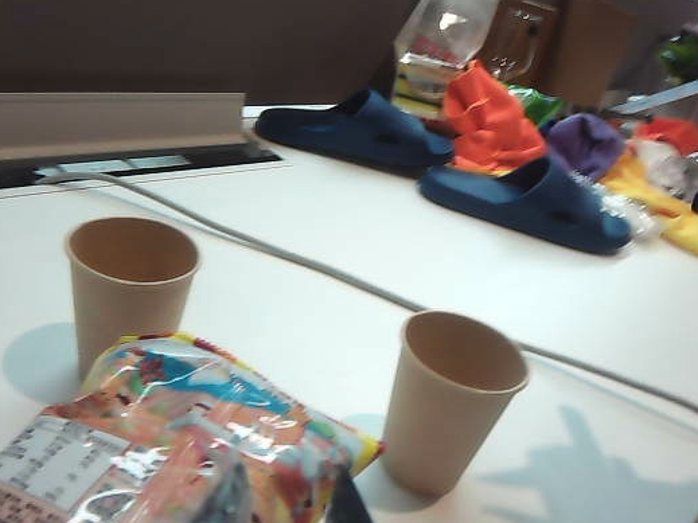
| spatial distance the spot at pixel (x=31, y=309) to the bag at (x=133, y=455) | 26 centimetres |
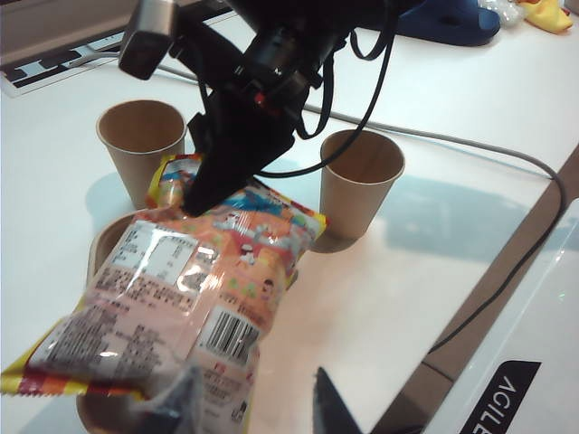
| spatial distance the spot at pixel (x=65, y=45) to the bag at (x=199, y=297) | 55 centimetres |
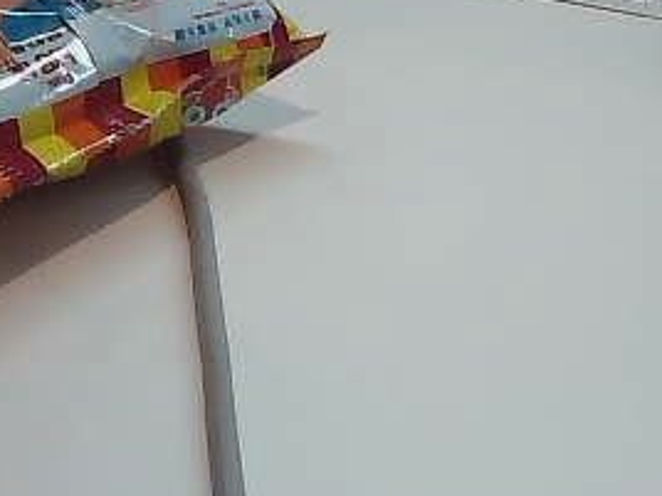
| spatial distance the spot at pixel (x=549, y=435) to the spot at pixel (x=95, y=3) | 18 centimetres |
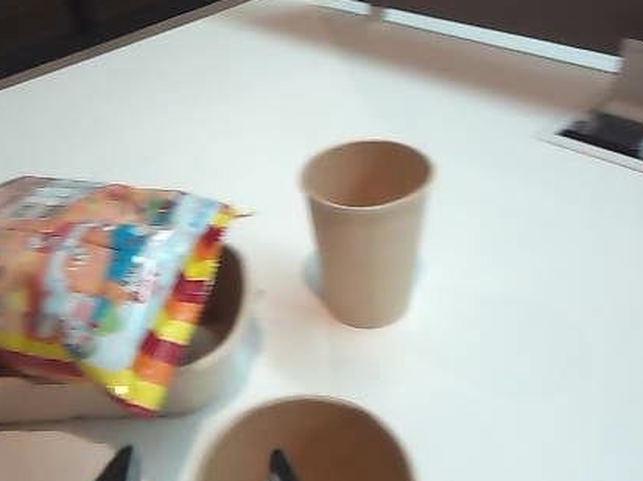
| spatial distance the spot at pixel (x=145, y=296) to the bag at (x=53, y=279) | 4 centimetres |
